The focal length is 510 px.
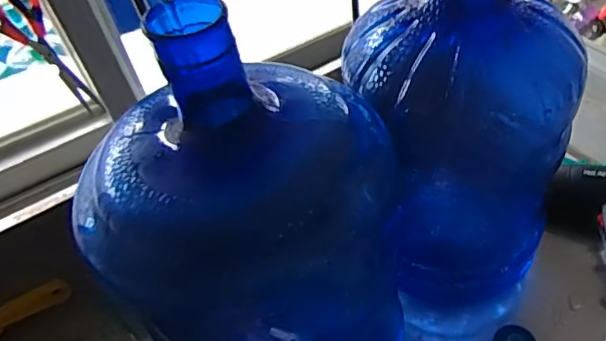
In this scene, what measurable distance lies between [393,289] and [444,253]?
102mm

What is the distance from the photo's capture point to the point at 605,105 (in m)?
0.73

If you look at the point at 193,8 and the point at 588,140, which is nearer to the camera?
the point at 193,8

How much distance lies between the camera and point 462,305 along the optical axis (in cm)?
69.1

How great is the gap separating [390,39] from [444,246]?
12.17 inches

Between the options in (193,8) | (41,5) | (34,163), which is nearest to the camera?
(193,8)

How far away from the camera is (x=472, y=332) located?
68.1 cm

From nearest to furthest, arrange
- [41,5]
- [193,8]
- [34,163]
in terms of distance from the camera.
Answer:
1. [193,8]
2. [41,5]
3. [34,163]

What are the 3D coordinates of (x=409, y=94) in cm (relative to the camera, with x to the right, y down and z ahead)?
(10.4, -7.3, 48.2)

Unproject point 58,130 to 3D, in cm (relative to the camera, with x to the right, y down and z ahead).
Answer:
(-32.9, -5.5, 79.8)

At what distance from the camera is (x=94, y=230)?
1.409ft

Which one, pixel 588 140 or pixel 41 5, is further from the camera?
pixel 588 140

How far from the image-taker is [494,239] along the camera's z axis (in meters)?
0.64

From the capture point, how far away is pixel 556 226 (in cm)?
72.6

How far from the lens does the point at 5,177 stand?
781 millimetres

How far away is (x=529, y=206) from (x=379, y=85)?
10.29 inches

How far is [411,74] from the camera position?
1.539ft

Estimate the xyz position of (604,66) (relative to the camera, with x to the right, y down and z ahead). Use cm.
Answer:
(46.3, -16.0, 71.9)

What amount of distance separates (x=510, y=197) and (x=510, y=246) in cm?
8.3

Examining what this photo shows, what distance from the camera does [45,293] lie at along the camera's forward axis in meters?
0.79

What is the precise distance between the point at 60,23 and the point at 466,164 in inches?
20.11

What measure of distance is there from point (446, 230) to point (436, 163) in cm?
11.2
